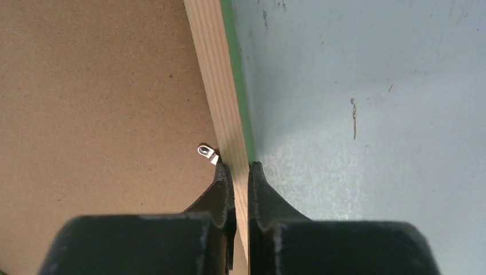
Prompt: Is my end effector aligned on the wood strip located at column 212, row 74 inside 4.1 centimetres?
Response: no

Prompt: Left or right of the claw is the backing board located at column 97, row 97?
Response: left

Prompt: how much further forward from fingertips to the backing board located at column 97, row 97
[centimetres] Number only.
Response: 3.3

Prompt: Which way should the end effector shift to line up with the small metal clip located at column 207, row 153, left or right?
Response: left

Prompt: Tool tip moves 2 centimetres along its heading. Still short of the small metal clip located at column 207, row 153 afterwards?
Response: no

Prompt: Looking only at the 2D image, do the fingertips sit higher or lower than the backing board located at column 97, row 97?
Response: lower

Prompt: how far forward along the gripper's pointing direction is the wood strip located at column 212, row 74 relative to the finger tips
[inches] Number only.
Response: 0.6

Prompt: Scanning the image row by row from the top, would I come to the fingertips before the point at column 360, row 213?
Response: yes

